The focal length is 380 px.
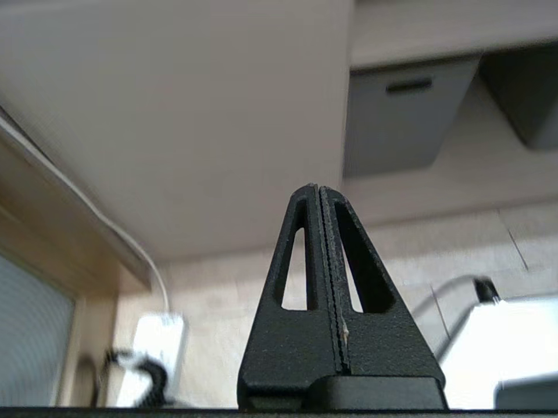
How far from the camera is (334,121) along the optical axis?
0.53 meters

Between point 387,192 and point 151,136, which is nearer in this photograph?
point 151,136

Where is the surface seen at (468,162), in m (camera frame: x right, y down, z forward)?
(0.440, -0.109, 0.864)

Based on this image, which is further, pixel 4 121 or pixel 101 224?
pixel 101 224

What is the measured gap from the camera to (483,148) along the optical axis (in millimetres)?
878

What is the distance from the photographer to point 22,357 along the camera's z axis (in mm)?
548

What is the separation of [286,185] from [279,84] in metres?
0.21

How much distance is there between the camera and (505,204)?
0.81m

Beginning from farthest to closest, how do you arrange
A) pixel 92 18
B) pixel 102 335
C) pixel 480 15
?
pixel 102 335, pixel 480 15, pixel 92 18

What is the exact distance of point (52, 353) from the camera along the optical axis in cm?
61.2

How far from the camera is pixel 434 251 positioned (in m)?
0.80

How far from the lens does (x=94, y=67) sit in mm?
415

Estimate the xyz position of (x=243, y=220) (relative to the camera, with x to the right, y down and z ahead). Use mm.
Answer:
(-66, 21, 714)

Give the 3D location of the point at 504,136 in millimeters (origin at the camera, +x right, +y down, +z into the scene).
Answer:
(542, -175, 888)

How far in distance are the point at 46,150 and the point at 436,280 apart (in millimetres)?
722

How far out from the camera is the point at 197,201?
0.64 meters

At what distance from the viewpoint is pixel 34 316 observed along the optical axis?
22.74 inches

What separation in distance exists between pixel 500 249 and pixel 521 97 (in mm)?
352

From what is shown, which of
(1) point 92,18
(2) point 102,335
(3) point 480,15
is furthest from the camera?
(2) point 102,335

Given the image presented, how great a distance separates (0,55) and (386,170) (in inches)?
27.93

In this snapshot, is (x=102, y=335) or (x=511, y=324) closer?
(x=511, y=324)

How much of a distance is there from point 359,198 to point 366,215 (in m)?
0.04

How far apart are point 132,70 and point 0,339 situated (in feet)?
1.34
